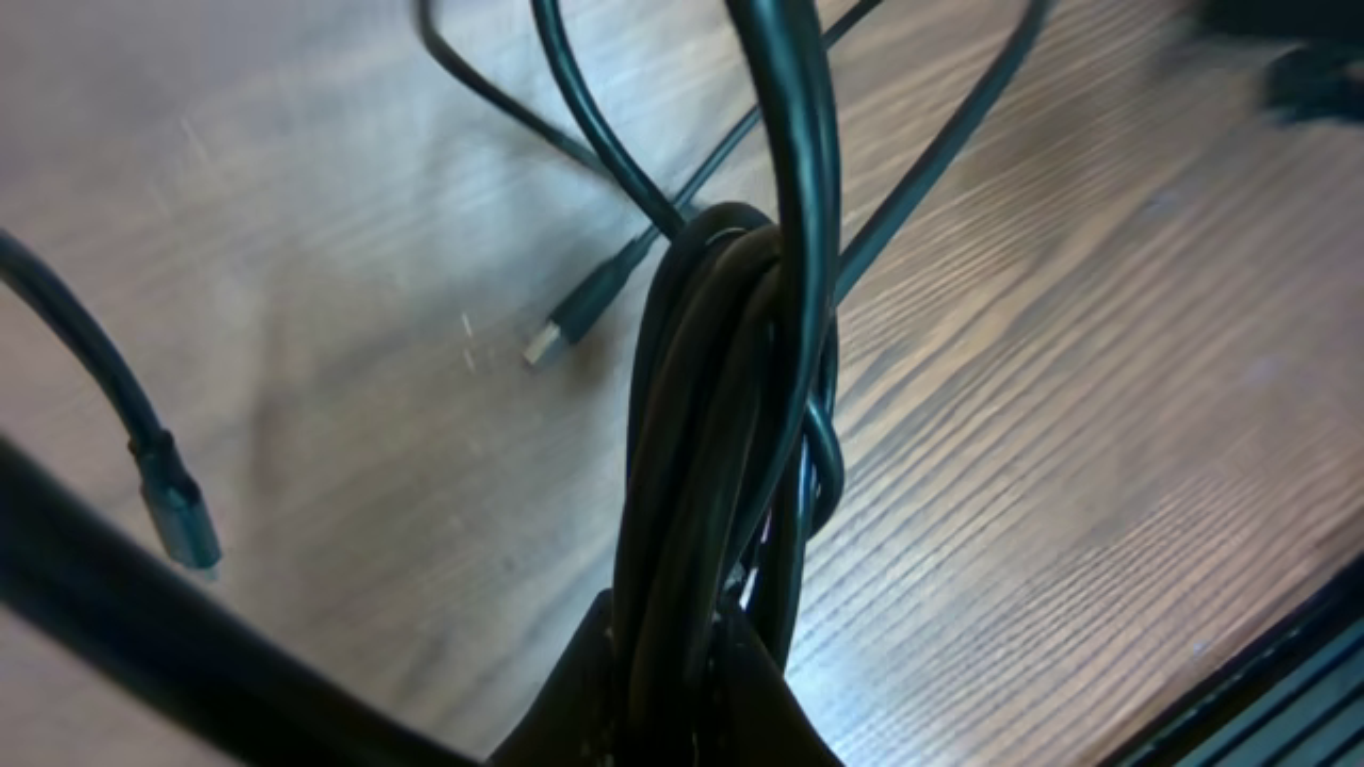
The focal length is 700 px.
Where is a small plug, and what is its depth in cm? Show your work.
Pixel: (173, 497)
Opposite edges: (151, 445), (204, 575)
Apparent size = √((204 - 151)² + (575 - 445)²) = 140 px
Physical size ≈ 4.1 cm
Distance from the camera = focal length · physical size / apparent size = 700 · 4.1 / 140 = 20.5 cm
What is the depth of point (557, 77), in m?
0.209
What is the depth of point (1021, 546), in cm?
26.6
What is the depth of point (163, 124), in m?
0.188
